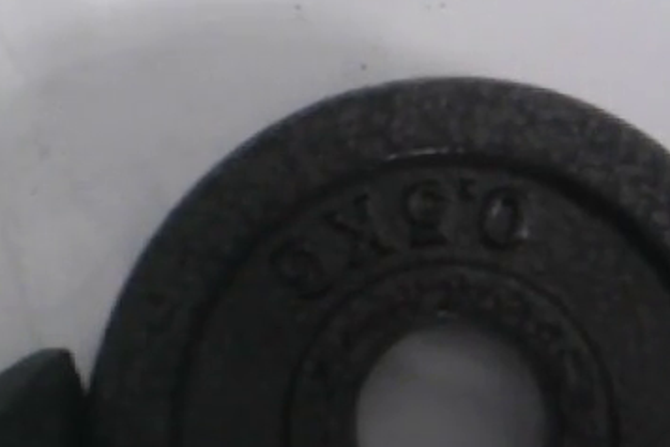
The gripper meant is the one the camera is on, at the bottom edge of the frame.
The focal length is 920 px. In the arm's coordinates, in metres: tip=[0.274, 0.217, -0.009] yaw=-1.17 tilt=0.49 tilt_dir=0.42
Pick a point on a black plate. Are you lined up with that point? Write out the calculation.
Black plate: at (451, 416)
Going straight down, the gripper lands at: (476, 428)
Gap right in the picture ~ -0.003 m
Gap up in the picture ~ 0.001 m
Picture right, in the arm's axes = (cos(yaw), sin(yaw)) = (cos(-1.17), sin(-1.17)) = (0.390, -0.921)
Picture up, in the arm's axes = (-sin(yaw), cos(yaw)) = (0.921, 0.390)
Move = gap right * picture right + gap up * picture up = -0.003 * (0.390, -0.921) + 0.001 * (0.921, 0.390) = (0.000, 0.003) m
Goal = tip + move = (0.274, 0.217) + (0.000, 0.003) = (0.274, 0.220) m
Distance to move = sqrt(0.000**2 + 0.003**2) = 0.003 m
Lined up (within 0.02 m)? 0.003 < 0.02, so yes
